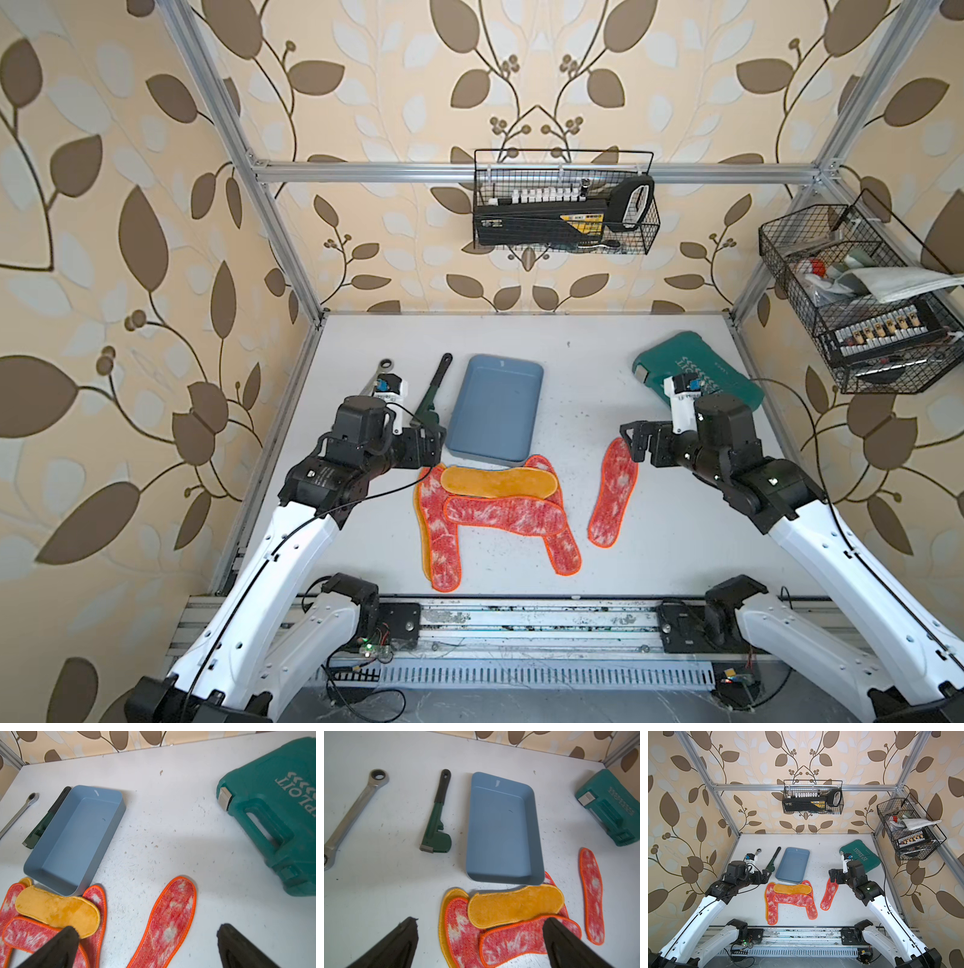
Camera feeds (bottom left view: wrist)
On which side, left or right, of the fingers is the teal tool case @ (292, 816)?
Right.
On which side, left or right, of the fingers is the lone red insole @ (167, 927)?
Right.
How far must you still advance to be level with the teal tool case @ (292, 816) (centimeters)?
Approx. 17.2 centimeters.
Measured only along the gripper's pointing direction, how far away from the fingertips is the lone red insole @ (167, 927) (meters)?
Approx. 0.116 meters.
